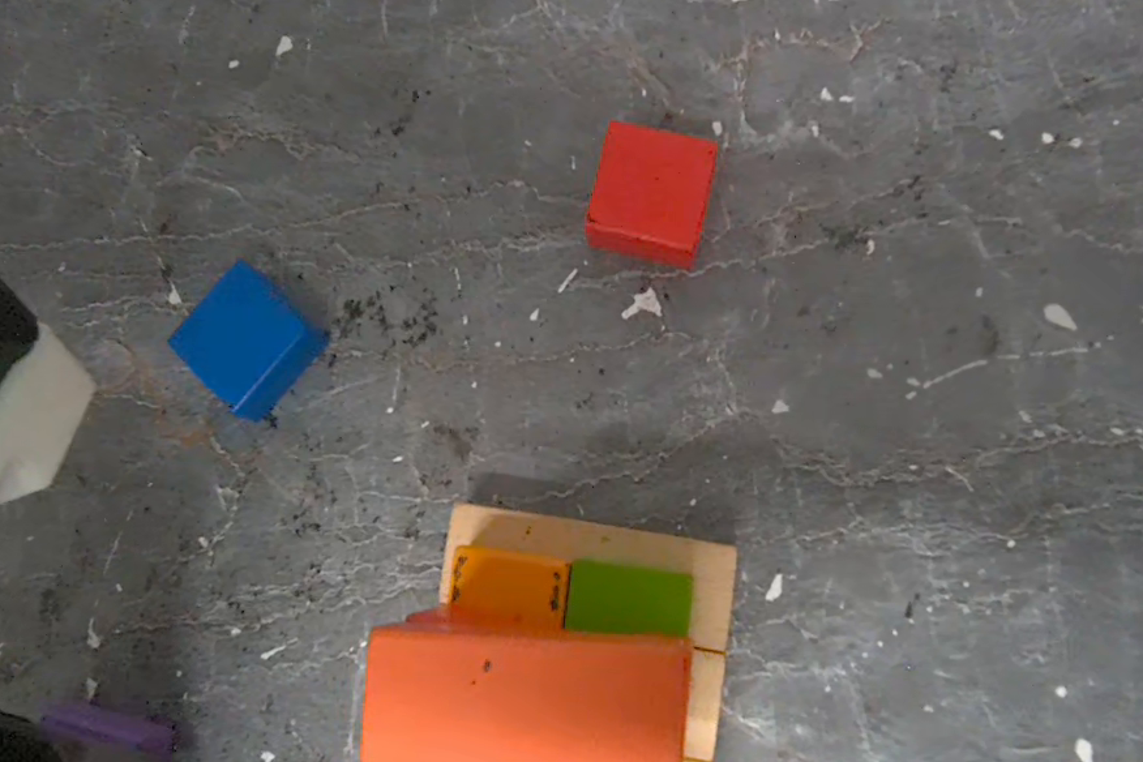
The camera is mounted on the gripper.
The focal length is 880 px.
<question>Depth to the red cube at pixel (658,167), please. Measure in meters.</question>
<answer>0.23</answer>
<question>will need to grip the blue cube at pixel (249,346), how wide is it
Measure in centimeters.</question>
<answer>3</answer>
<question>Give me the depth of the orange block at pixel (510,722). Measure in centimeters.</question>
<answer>16</answer>
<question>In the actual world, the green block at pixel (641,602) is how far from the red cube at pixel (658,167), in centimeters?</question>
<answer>11</answer>
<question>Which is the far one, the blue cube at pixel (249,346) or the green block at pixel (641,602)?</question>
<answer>blue cube</answer>
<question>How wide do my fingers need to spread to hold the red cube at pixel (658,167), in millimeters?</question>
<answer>30</answer>
